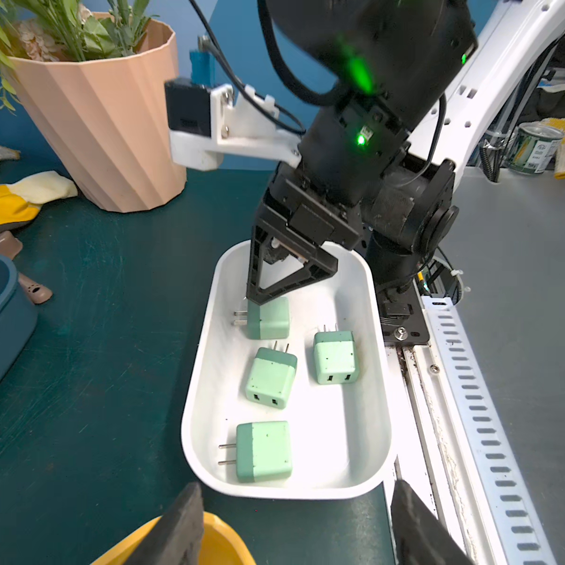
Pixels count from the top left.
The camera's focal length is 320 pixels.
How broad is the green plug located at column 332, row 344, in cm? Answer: 4.0 centimeters
